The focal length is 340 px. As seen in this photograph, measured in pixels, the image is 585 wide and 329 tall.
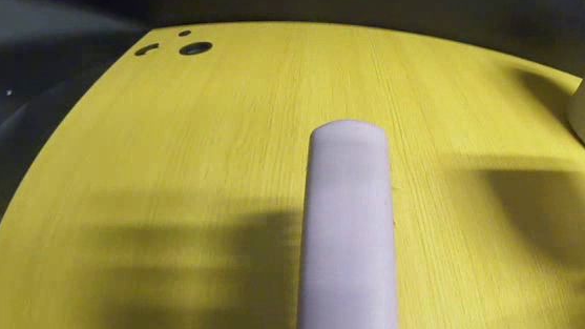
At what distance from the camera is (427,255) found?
0.23 m

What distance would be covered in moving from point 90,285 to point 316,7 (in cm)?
53.6

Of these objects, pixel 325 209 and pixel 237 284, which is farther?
pixel 237 284

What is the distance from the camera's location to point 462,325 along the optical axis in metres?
0.19

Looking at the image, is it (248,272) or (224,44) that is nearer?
(248,272)

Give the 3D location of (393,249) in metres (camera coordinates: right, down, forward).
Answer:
(0.038, 0.036, 0.117)

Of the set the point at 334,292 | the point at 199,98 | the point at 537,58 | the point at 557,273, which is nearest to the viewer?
the point at 334,292

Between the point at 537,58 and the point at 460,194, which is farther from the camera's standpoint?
the point at 537,58

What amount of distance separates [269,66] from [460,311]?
38.3 centimetres

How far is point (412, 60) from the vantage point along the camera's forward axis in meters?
0.46

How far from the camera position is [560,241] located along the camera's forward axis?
23.6 cm

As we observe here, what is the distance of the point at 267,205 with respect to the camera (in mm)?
267

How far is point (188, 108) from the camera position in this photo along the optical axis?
0.36 meters

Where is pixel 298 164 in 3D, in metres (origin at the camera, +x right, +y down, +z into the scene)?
(0.005, 0.000, 0.298)

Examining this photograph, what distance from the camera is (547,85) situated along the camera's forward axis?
46.5 centimetres

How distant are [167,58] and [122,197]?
0.28 metres

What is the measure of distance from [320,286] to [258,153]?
214mm

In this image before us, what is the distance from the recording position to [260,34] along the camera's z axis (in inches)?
20.07

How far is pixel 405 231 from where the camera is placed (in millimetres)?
249

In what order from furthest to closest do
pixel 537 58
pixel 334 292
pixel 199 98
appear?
pixel 537 58
pixel 199 98
pixel 334 292

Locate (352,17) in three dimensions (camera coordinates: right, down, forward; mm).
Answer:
(89, -295, 530)

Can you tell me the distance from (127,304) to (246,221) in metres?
0.12

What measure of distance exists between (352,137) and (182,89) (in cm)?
30.9
